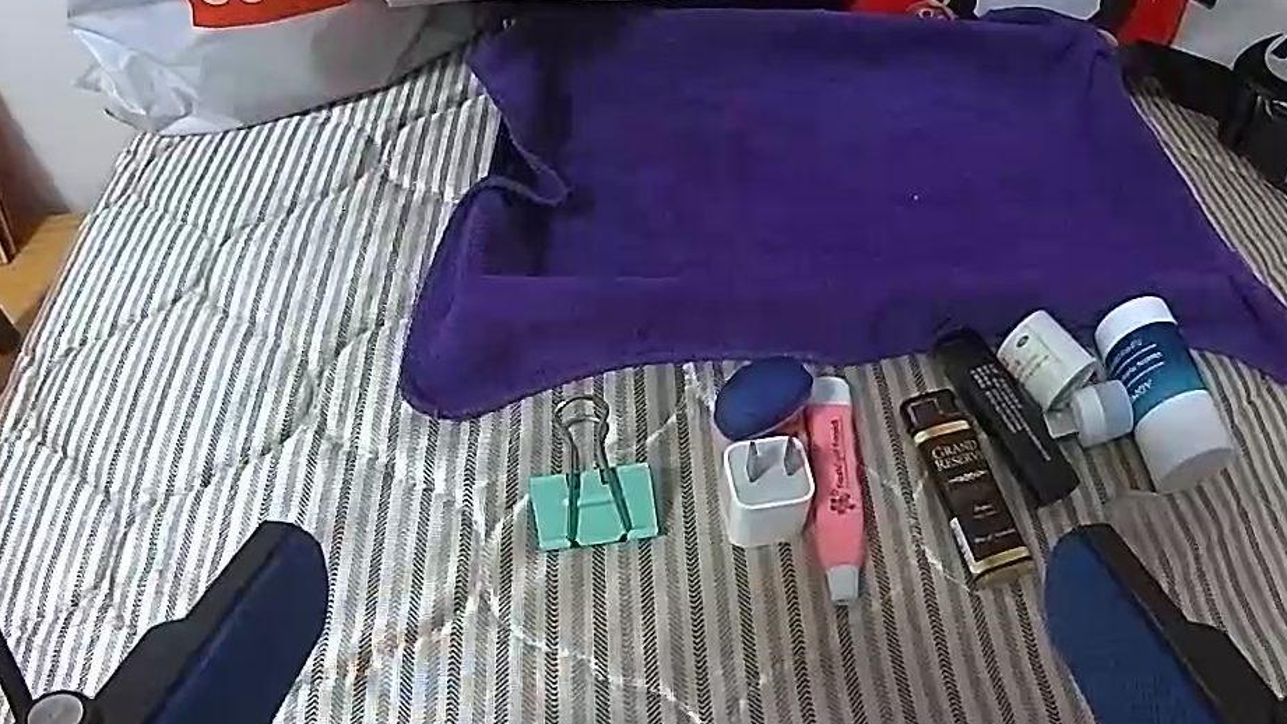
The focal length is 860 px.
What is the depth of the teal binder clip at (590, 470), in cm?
28.9
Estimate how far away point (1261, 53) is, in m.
0.447
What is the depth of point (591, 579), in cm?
27.5
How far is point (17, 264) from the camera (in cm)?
59.7
